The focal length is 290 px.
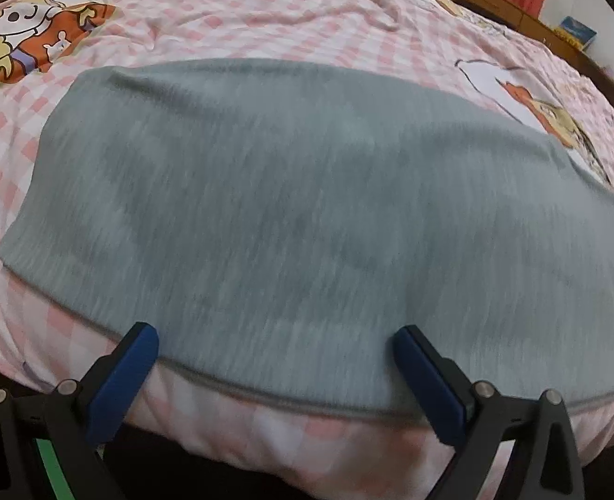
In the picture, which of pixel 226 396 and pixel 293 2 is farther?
pixel 293 2

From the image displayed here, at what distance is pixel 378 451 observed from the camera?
9.6 cm

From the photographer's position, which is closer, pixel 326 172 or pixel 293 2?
pixel 326 172

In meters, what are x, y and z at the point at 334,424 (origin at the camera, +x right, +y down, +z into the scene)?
(0.013, 0.068, 0.098)

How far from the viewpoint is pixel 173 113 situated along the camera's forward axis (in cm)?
11.5

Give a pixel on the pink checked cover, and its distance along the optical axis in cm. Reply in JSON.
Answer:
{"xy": [239, 10], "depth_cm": 25.3}

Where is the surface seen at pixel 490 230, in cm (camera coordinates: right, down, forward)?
(9.3, -0.9, 12.3)

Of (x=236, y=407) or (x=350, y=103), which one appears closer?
(x=236, y=407)

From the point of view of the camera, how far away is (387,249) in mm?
116

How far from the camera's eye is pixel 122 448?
3.80 inches

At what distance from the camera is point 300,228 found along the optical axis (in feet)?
0.369

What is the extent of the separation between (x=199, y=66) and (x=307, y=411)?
6.92 inches

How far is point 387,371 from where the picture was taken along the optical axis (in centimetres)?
10.4

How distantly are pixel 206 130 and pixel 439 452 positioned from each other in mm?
178

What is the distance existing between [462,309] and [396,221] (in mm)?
49

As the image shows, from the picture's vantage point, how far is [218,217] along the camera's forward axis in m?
0.111

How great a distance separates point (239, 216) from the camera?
0.368 feet

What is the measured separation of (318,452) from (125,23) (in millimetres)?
407
